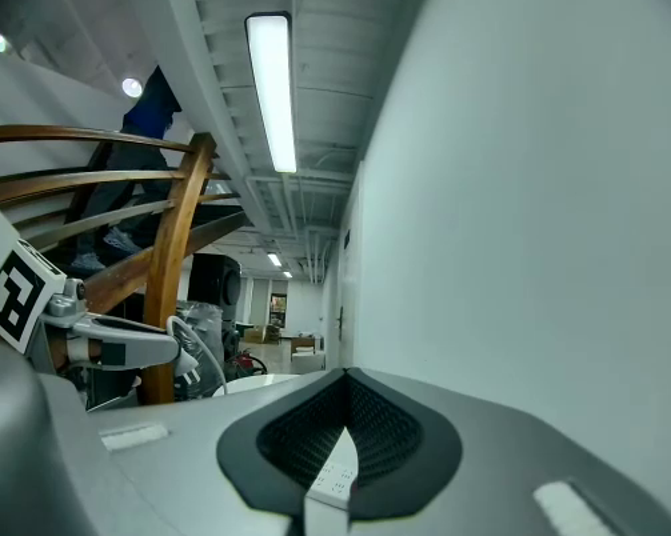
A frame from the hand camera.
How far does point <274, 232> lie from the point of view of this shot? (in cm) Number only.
314
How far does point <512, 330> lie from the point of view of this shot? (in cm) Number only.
20
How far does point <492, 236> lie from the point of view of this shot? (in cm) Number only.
25
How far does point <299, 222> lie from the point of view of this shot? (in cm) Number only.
285
